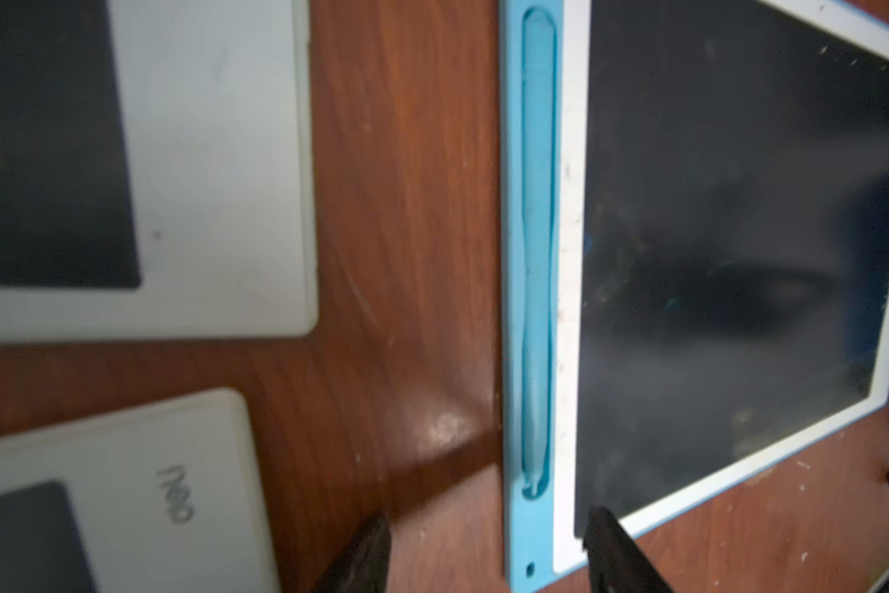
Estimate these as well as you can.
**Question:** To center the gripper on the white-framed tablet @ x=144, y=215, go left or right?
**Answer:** left

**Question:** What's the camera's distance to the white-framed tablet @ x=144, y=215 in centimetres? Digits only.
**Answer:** 6.4

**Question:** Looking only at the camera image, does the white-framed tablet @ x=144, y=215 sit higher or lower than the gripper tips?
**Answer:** higher

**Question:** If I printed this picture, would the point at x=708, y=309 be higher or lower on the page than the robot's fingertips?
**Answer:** higher

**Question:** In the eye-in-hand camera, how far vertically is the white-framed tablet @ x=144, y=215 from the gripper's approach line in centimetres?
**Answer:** 7.3 up

